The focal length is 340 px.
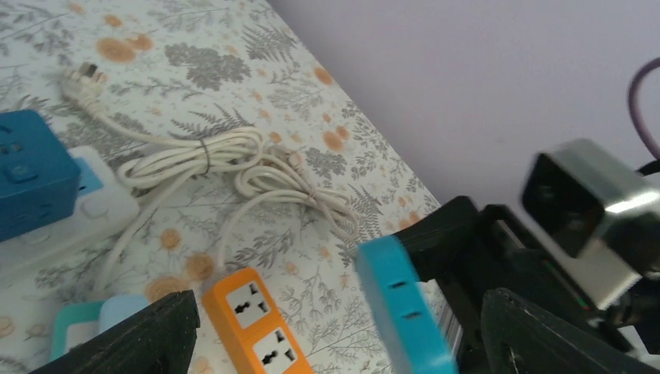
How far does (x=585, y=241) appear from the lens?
0.146 metres

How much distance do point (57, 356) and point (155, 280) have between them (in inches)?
3.54

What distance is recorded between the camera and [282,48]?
63.6 cm

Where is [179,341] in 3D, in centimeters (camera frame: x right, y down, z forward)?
(-3.9, 4.0, 8.6)

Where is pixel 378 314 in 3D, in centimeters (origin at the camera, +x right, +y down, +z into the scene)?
(2.0, 5.5, 14.5)

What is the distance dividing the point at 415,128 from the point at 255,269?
0.472 metres

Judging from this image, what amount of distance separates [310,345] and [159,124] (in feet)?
0.986

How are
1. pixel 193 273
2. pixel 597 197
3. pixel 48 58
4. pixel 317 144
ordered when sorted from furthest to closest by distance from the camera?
1. pixel 317 144
2. pixel 48 58
3. pixel 193 273
4. pixel 597 197

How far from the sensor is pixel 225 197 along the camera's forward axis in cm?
39.1

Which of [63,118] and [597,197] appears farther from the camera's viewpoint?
[63,118]

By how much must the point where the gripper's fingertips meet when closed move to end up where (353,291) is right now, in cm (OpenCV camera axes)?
(2.7, 10.0, 33.6)

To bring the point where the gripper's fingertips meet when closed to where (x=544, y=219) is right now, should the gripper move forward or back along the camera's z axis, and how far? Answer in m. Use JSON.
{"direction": "forward", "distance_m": 0.071}

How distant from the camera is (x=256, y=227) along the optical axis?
0.395 meters

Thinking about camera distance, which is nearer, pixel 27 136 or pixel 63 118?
pixel 27 136

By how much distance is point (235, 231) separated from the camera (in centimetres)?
37.5

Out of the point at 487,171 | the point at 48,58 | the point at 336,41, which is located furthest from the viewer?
the point at 336,41

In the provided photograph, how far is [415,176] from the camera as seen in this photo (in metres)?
0.682

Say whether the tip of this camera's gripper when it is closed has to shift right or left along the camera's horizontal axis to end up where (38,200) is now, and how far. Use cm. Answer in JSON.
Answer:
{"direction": "left", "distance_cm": 19.2}

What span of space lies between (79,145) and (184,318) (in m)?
0.319

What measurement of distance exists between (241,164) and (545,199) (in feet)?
1.028

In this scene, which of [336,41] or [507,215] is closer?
[507,215]

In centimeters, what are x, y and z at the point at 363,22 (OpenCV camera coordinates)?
(6.5, -32.6, 66.9)

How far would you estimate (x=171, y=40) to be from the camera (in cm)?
47.1

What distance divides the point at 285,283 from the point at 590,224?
0.302 meters

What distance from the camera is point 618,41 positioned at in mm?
492

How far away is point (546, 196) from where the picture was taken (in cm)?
16.0

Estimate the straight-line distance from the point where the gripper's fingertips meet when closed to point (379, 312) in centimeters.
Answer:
5.4
